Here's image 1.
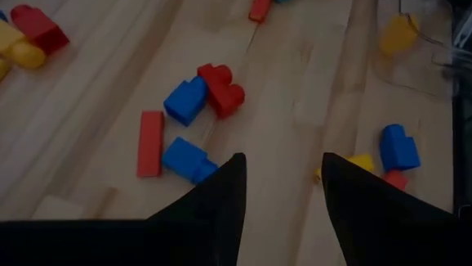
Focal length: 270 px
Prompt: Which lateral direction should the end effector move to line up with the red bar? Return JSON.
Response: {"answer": "left"}

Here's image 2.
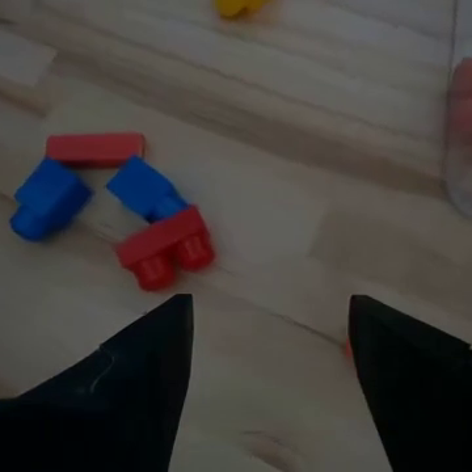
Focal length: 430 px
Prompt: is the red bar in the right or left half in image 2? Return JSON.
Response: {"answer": "left"}

